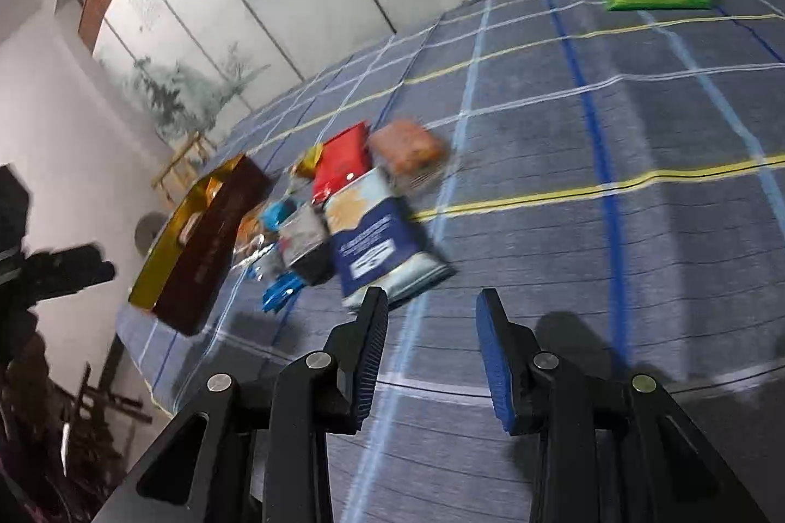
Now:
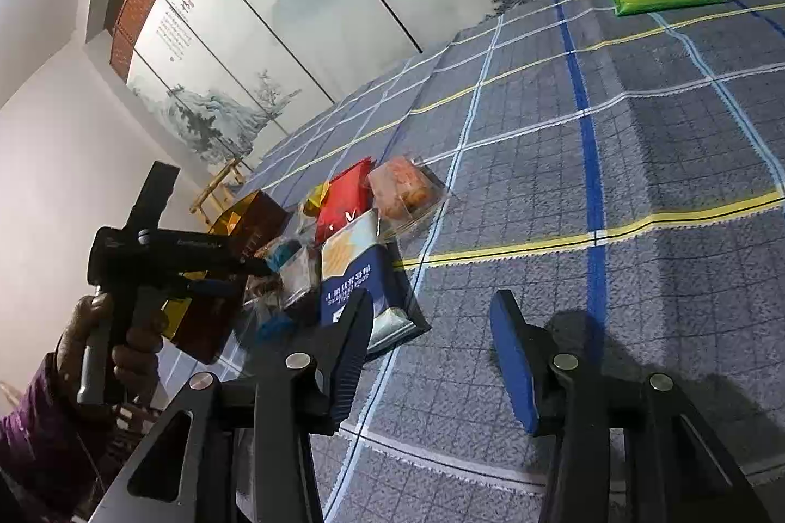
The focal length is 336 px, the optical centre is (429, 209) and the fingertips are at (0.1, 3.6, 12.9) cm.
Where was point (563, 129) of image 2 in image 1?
[564, 102]
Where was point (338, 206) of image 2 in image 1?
[336, 166]
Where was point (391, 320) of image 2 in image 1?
[417, 266]
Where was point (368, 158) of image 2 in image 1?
[363, 122]
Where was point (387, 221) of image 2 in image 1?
[399, 176]
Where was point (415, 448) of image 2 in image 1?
[458, 387]
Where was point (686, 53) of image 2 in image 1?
[674, 48]
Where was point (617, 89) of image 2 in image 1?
[613, 72]
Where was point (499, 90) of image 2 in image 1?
[494, 66]
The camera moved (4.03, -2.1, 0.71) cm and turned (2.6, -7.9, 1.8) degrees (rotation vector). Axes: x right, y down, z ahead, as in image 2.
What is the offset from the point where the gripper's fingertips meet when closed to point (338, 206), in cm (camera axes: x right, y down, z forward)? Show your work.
Same point in image 1: (336, 166)
Lens distortion: small
Corrected for the turn = (336, 166) rotated by (-2.6, 7.9, -1.8) degrees = (384, 185)
Shift in x = 384 − 338 = 46 px
Pixels from centre = 384 − 429 = -45 px
Depth = (focal length × move right − pixels from centre × move ahead) / shift = (336 × 4.03 − (-45) × 0.71) / 46 = (1354.08 − (-31.95)) / 46 = 1386.03 / 46 = 30.1 cm
Right of the camera ≈ -8.4 cm
Down from the camera ≈ -0.3 cm
Offset = (right, down, depth) − fingertips = (-8.4, -0.3, 30.1) − (0.1, 3.6, 12.9) = (-8.5, -3.9, 17.2) cm
Between the fingers? no
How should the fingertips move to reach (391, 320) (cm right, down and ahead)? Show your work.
Same point in image 1: (417, 266)
Lens distortion: small
Corrected for the turn = (417, 266) rotated by (-2.6, 7.9, -1.8) degrees = (466, 282)
Shift in x = 466 − 391 = 75 px
Pixels from centre = 466 − 429 = 37 px
Depth = (focal length × move right − pixels from centre × move ahead) / shift = (336 × 4.03 − 37 × 0.71) / 75 = (1354.08 − 26.27) / 75 = 1327.81 / 75 = 17.7 cm
Right of the camera ≈ -2.1 cm
Down from the camera ≈ 6.1 cm
Offset = (right, down, depth) − fingertips = (-2.1, 6.1, 17.7) − (0.1, 3.6, 12.9) = (-2.2, 2.5, 4.8) cm
Between the fingers? no
